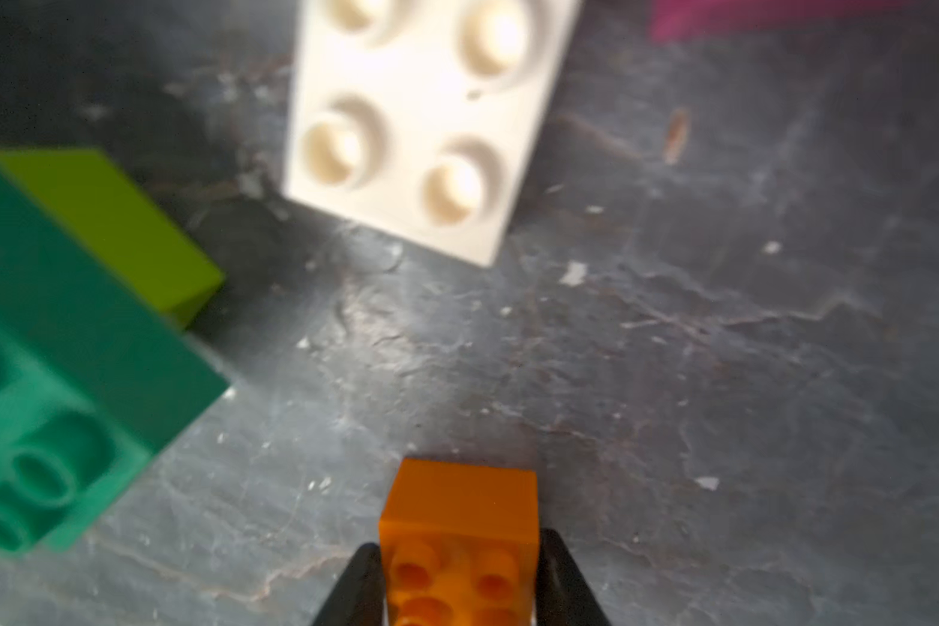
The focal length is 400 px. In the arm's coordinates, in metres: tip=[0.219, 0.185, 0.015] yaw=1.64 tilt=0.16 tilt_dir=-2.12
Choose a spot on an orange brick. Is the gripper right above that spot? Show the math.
Orange brick: pixel (461, 514)
Spot straight below the gripper: (453, 574)
Gap right in the picture ≈ 0.001 m
Gap up in the picture ≈ 0.021 m
Picture right, in the arm's axes = (cos(yaw), sin(yaw)) = (cos(1.64), sin(1.64)) = (-0.069, 0.998)
Picture up, in the arm's axes = (-sin(yaw), cos(yaw)) = (-0.998, -0.069)
Move = gap right · picture right + gap up · picture up = 0.001 · (-0.069, 0.998) + 0.021 · (-0.998, -0.069) = (-0.021, 0.000) m
Target = tip + move = (0.219, 0.185) + (-0.021, 0.000) = (0.198, 0.185) m
Length of the move = √((-0.021)² + 0.000²) = 0.021 m
Lined up (within 0.02 m)? 0.021 ≥ 0.02, so no
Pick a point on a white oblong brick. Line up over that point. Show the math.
White oblong brick: pixel (420, 121)
Spot straight below the gripper: (453, 574)
Gap right in the picture ≈ -0.004 m
Gap up in the picture ≈ 0.087 m
Picture right, in the arm's axes = (cos(yaw), sin(yaw)) = (cos(1.64), sin(1.64)) = (-0.069, 0.998)
Picture up, in the arm's axes = (-sin(yaw), cos(yaw)) = (-0.998, -0.069)
Move = gap right · picture right + gap up · picture up = -0.004 · (-0.069, 0.998) + 0.087 · (-0.998, -0.069) = (-0.087, -0.010) m
Target = tip + move = (0.219, 0.185) + (-0.087, -0.010) = (0.132, 0.175) m
Length of the move = √((-0.087)² + (-0.010)²) = 0.088 m
Lined up before moving (within 0.02 m)? 0.088 ≥ 0.02, so no
